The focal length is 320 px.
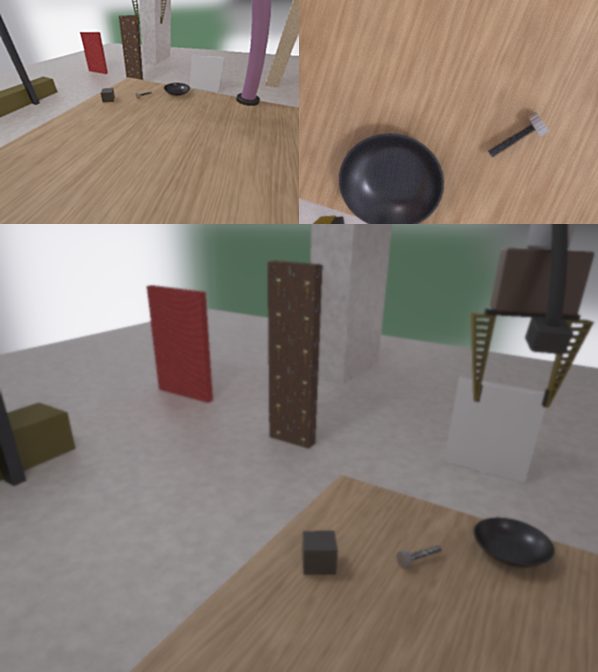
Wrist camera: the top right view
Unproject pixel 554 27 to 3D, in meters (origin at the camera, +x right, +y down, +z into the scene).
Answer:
(0.128, -0.103, 0.377)

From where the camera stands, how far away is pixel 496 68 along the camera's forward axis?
0.395 meters

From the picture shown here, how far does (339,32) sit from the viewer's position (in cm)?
39.5

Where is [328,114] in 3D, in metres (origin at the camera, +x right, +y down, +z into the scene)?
(-0.149, 0.002, 0.423)

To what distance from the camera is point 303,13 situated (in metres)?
0.392

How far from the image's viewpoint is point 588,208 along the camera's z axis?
438mm

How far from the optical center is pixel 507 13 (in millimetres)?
377

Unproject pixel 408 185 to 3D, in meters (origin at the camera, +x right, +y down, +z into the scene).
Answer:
(-0.051, 0.097, 0.439)

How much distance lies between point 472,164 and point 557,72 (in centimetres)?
16.0

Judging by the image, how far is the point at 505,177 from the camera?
17.04 inches

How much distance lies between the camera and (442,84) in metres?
0.405

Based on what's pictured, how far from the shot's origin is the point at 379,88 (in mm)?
411

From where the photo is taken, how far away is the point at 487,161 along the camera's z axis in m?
0.428
